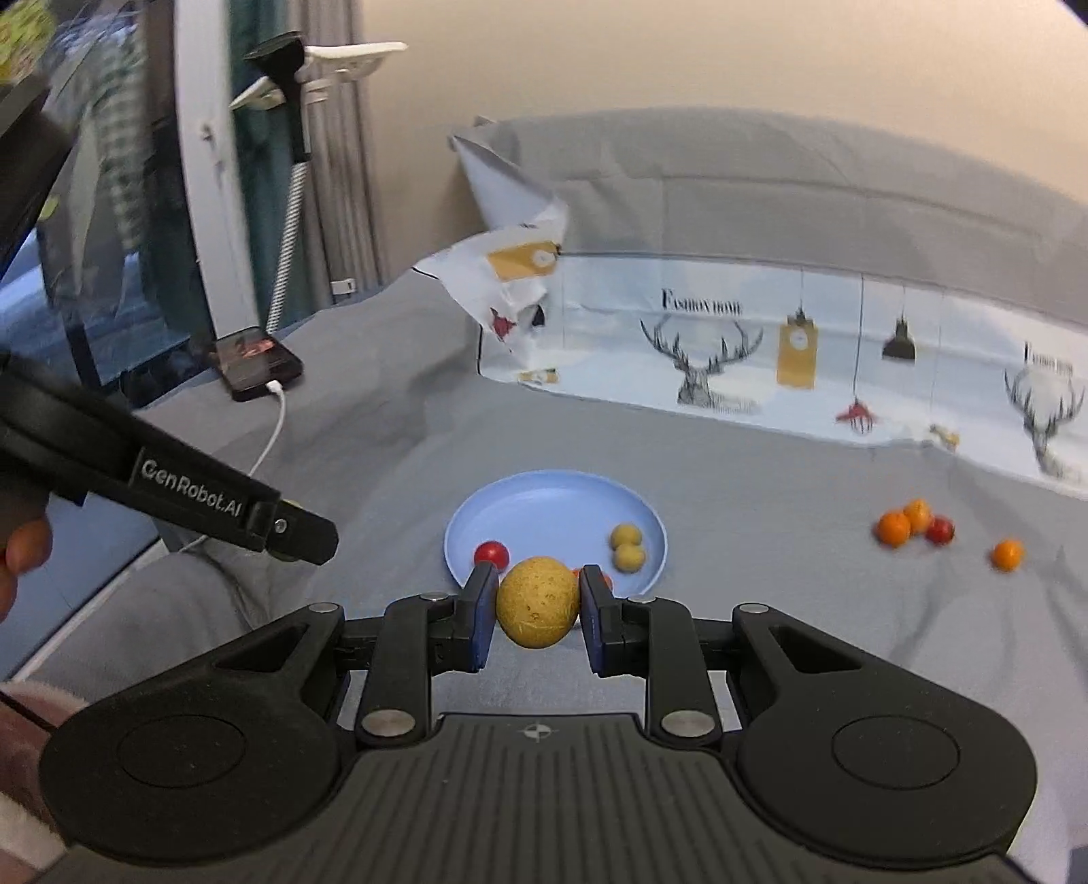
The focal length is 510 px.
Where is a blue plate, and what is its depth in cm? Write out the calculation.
Pixel: (561, 514)
Edge pixels: (449, 522), (666, 539)
Apparent size = √((666 − 449)² + (539 − 522)²) = 218 px
True size ≈ 19.6 cm
Distance = focal length × true size / apparent size = 510 × 19.6 / 218 = 45.9 cm
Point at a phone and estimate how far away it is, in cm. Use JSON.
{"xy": [247, 357], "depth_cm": 44.9}
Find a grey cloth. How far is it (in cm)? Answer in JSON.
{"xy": [700, 182], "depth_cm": 65.0}
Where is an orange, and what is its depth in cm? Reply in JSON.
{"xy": [893, 529], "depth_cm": 41.2}
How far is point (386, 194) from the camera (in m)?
1.056
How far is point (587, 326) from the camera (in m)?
0.799
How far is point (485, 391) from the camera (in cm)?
71.2
